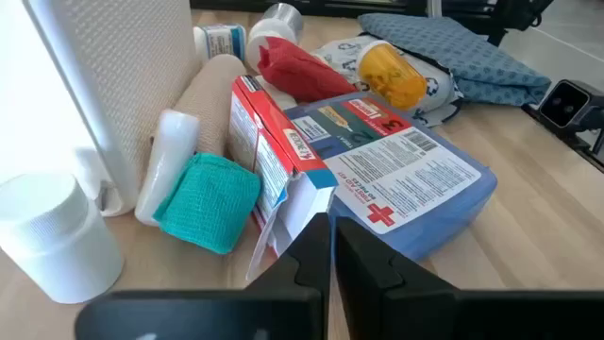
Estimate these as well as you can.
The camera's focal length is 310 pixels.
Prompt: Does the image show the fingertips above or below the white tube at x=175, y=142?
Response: The fingertips appear below the white tube at x=175, y=142 in the image.

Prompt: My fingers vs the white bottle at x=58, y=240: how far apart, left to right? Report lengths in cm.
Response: Estimate: 13.4 cm to the left.

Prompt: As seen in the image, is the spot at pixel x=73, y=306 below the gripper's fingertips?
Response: Yes.

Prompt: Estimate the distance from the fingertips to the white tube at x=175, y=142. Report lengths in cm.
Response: Approximately 14.7 cm.

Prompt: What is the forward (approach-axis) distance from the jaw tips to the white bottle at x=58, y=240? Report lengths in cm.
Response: 3.4 cm from the fingertips.

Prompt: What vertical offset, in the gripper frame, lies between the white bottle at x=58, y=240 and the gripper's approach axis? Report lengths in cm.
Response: Estimate: 2.8 cm down.

